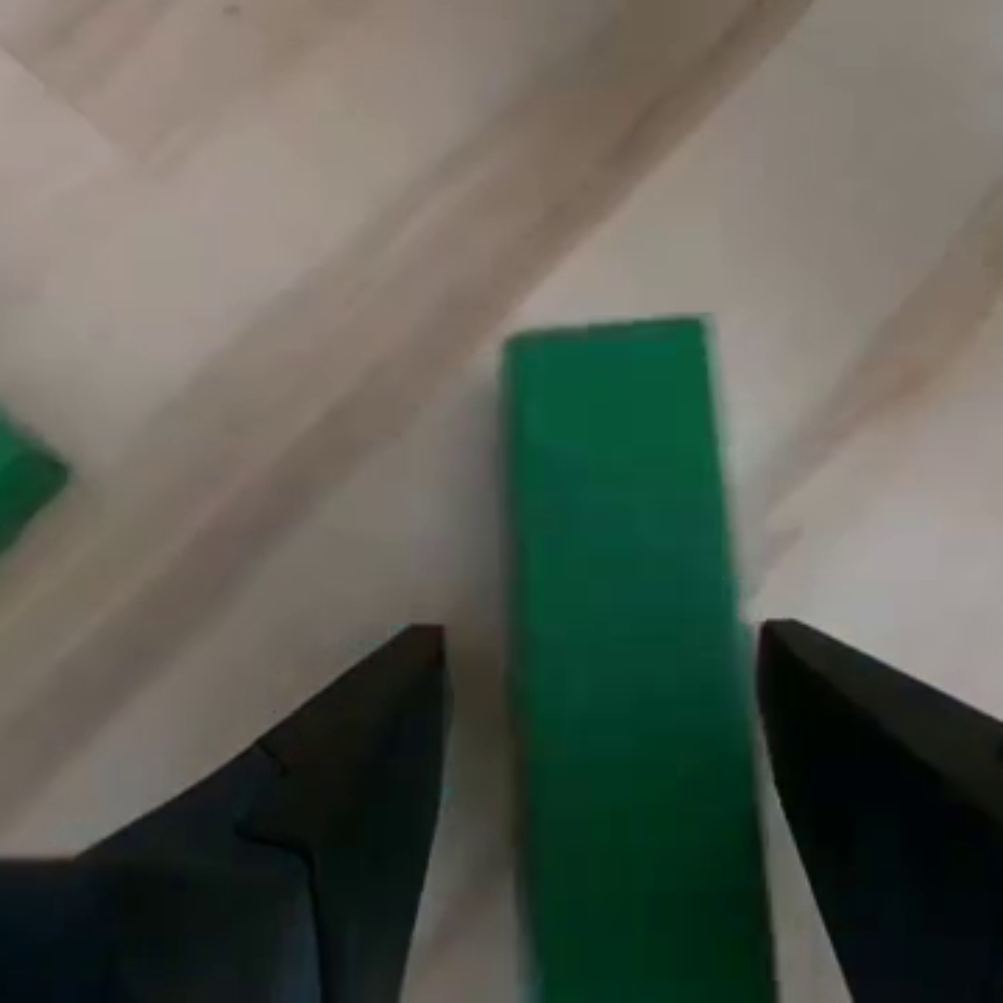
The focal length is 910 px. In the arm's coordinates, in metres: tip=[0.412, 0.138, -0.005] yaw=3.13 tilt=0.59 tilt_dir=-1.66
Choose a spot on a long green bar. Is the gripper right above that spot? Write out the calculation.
Long green bar: at (644, 867)
Going straight down, the gripper lands at: (588, 659)
Error right in the picture ≈ 0.002 m
Error up in the picture ≈ -0.021 m
Picture right, in the arm's axes = (cos(yaw), sin(yaw)) = (cos(3.13), sin(3.13)) = (-1.000, 0.012)
Picture up, in the arm's axes = (-sin(yaw), cos(yaw)) = (-0.012, -1.000)
Move = error right × picture right + error up × picture up = 0.002 × (-1.000, 0.012) + (-0.021) × (-0.012, -1.000) = (-0.002, 0.021) m
Target = tip + move = (0.412, 0.138) + (-0.002, 0.021) = (0.410, 0.159) m
Distance to move = √((-0.002)² + 0.021²) = 0.021 m
Lined up (within 0.02 m)? 0.021 ≥ 0.02, so no
